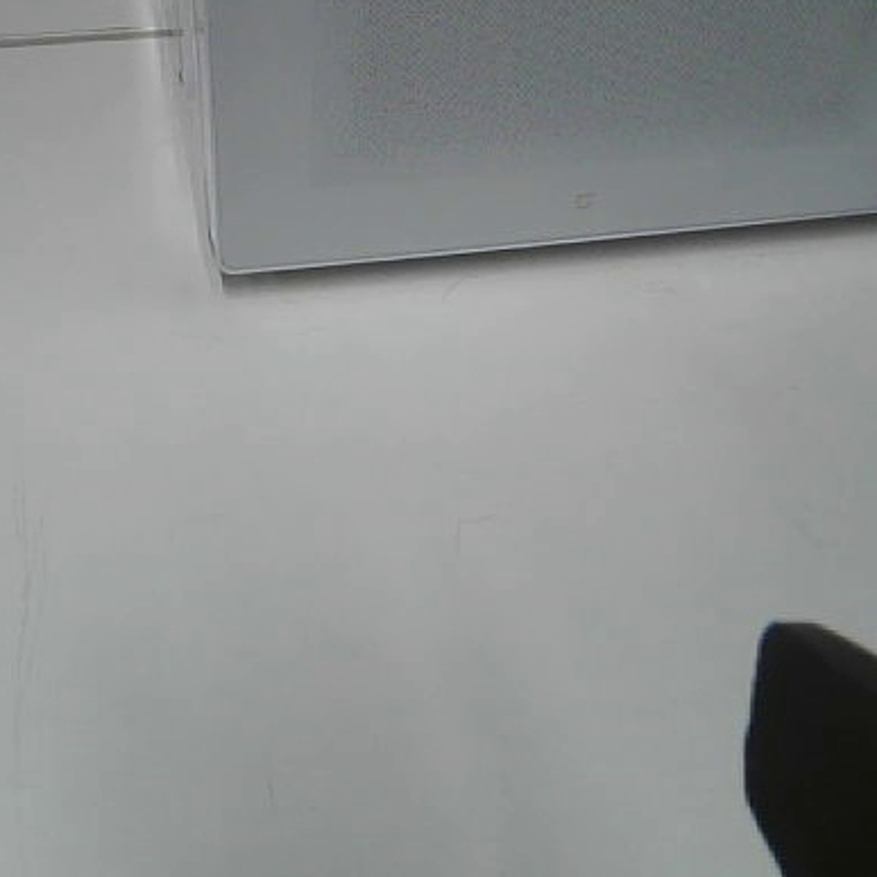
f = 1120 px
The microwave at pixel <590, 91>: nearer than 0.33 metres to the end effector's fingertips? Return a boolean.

False

